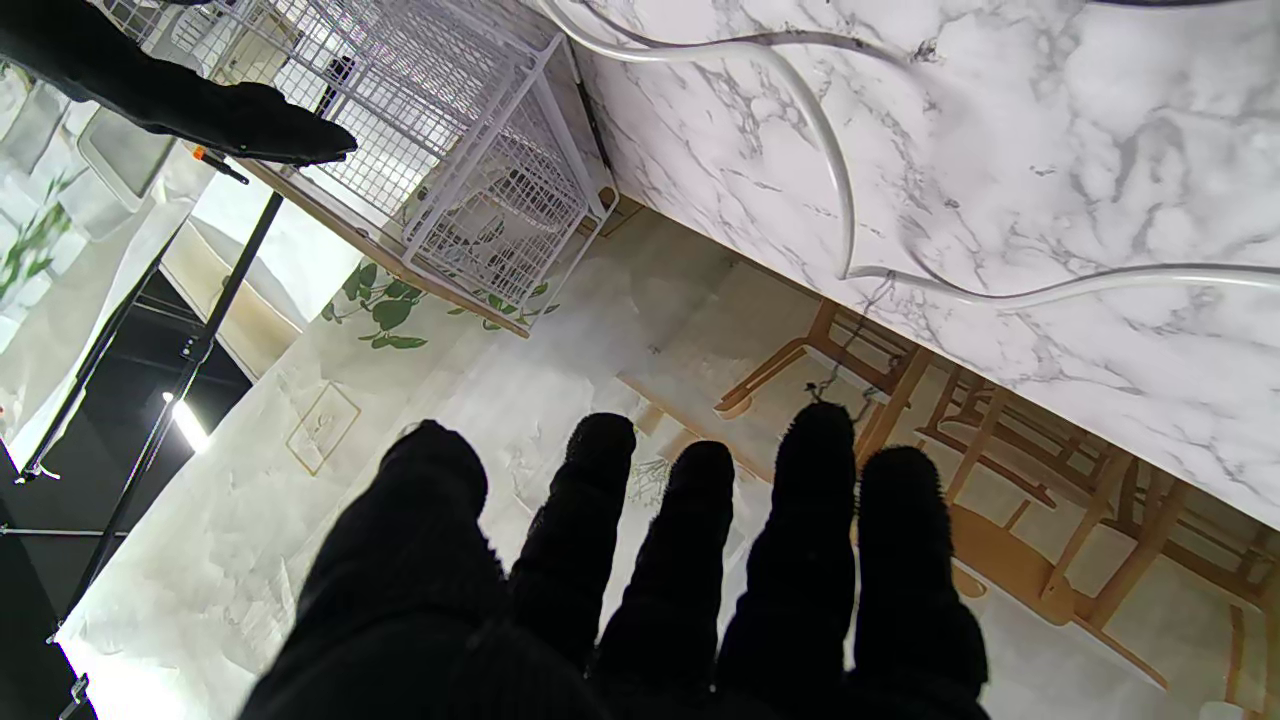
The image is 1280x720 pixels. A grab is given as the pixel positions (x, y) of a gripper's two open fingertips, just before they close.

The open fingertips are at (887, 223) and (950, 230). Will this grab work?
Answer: No

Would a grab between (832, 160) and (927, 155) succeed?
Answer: Yes

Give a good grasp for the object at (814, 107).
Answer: [[847, 158], [909, 154]]

